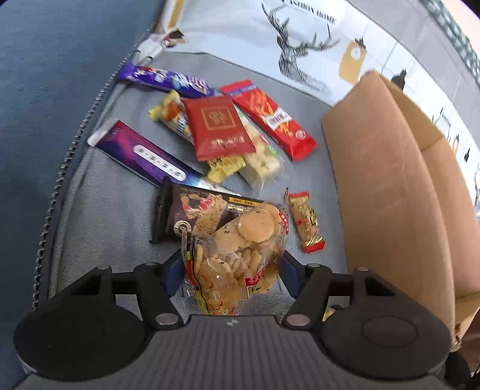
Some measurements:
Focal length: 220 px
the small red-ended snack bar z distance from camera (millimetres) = 227
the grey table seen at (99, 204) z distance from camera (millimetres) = 166
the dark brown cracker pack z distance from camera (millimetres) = 179
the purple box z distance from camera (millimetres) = 189
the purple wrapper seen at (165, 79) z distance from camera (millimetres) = 226
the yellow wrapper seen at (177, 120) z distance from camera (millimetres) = 206
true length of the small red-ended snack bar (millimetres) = 69
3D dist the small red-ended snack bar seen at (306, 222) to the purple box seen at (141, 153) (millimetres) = 178
